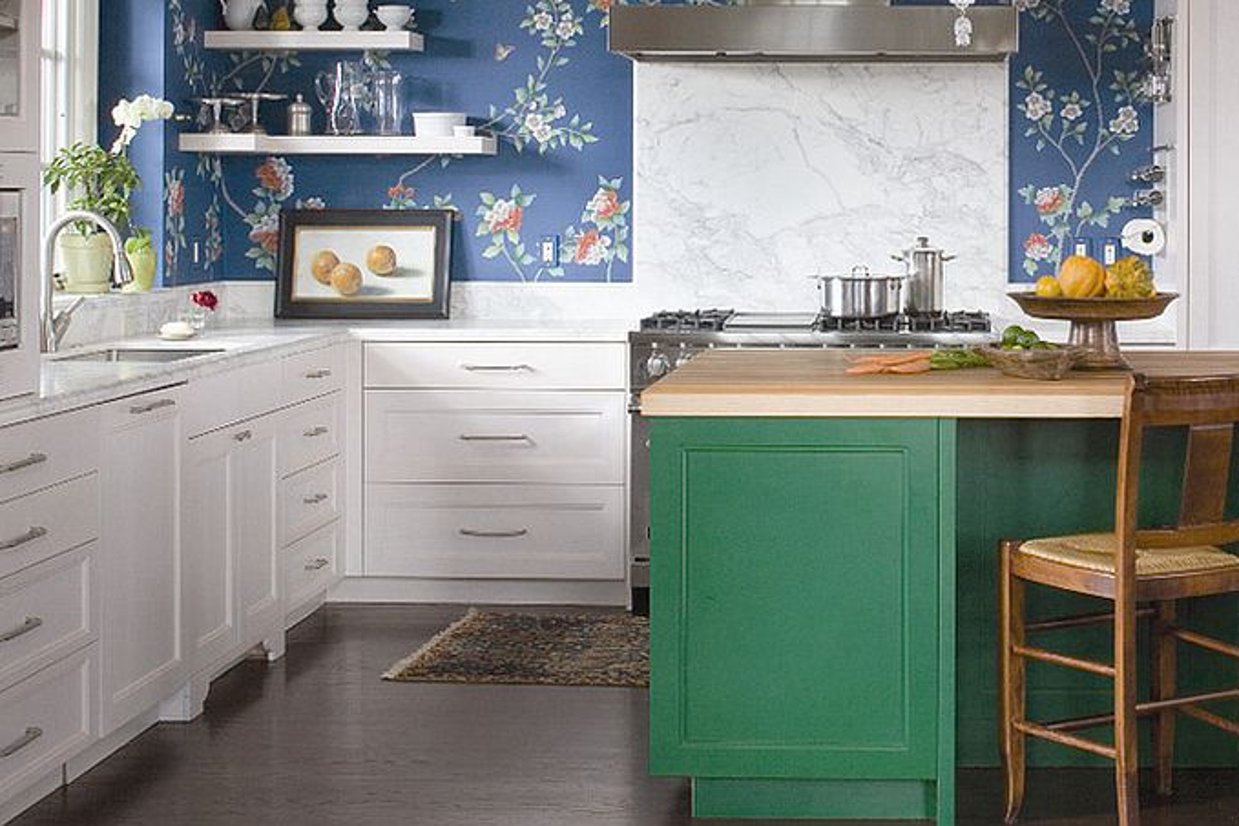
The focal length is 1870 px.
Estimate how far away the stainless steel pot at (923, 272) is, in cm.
594.5
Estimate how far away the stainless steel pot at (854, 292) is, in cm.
580.5
